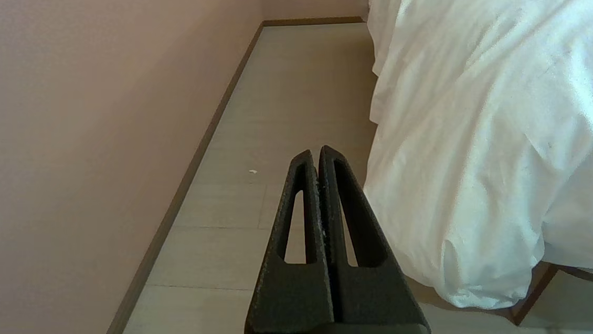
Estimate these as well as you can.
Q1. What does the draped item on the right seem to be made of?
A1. It seems to be made of soft fabric.

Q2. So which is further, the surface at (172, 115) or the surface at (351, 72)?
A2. Of the surface at (172, 115) and the surface at (351, 72), the more remote from the camera is the surface at (351, 72).

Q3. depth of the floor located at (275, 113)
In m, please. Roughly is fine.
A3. From the lens, the floor located at (275, 113) is about 1.5 meters away.

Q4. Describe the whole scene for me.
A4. A black gripper points forward along a narrow strip of pale floor in a room. A plain wall with a dark strip along its base runs up the left side, and a large white cloth hangs down on the right. A tiny pale scrap lies on the floor between them.

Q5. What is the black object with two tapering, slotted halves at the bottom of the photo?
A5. It is a gripper with two fingers.

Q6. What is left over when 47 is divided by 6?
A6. 5

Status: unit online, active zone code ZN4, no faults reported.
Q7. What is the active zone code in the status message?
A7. ZN4

